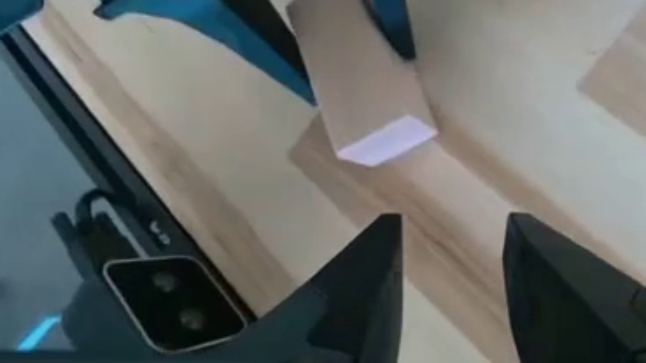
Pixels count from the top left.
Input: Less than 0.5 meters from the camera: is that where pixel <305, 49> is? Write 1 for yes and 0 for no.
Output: 1
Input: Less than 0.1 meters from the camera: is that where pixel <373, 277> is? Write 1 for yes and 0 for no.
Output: 1
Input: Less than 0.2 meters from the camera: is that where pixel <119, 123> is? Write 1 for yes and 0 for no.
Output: 0
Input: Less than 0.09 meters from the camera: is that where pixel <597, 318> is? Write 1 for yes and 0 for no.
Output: 1
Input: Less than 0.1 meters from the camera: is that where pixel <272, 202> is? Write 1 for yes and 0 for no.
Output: 0
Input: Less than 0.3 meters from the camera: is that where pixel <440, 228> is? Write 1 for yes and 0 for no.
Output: 1
